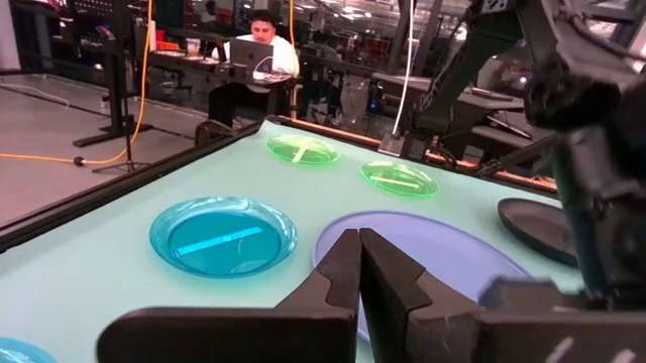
[INFO] foreground pick, the point at x=446, y=137 vs the point at x=334, y=267: The point at x=334, y=267
[INFO] larger camera distance the point at x=369, y=194 or the point at x=85, y=97: The point at x=85, y=97
[INFO] the point at x=74, y=165 depth estimate: 205.6 centimeters
[INFO] depth offset the point at x=467, y=105 relative to the point at x=538, y=259: 58.8 centimeters
